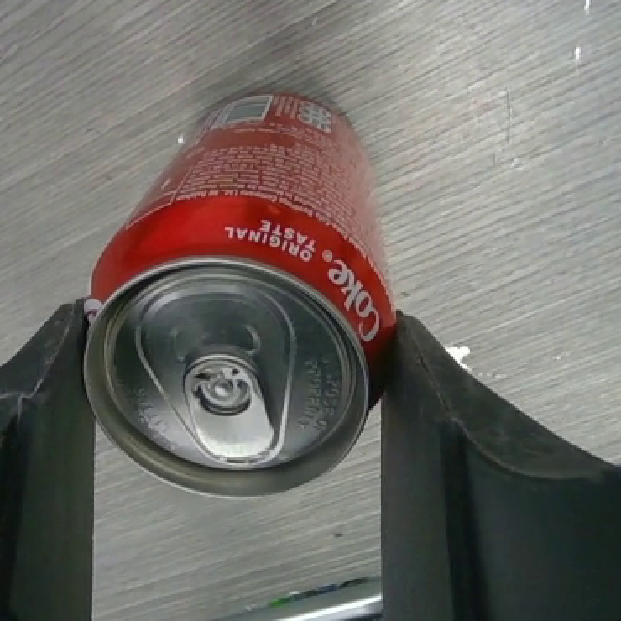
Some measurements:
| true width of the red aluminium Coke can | 6 centimetres |
